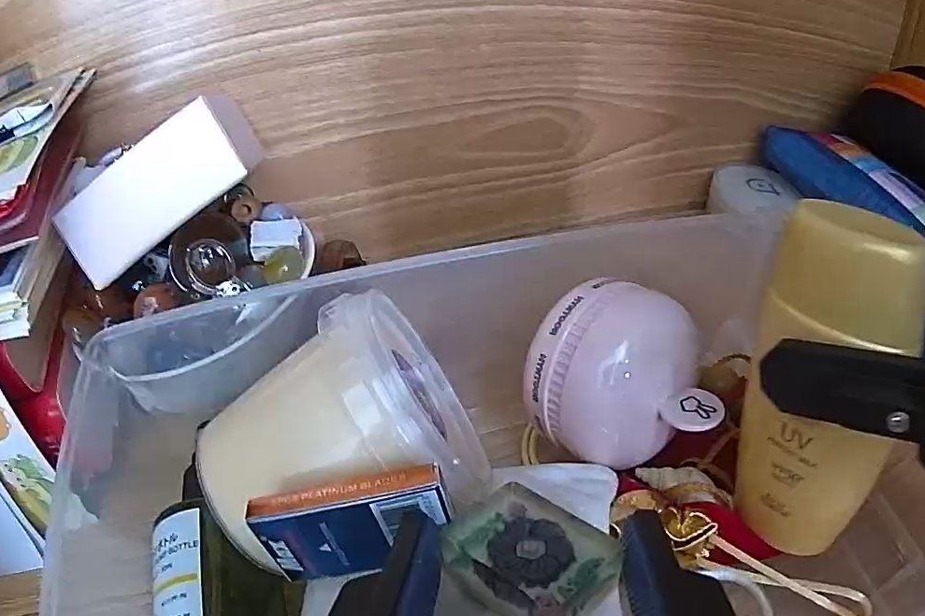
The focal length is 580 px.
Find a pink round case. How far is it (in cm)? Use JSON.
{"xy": [614, 377], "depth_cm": 16.9}
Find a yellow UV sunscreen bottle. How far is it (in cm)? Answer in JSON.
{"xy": [808, 479], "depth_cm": 14.2}
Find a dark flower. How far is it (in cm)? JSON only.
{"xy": [532, 565], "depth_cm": 11.8}
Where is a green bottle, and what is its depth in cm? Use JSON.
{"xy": [189, 584], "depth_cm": 12.3}
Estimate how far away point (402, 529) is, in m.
0.109
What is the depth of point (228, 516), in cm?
13.0
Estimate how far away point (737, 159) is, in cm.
34.4
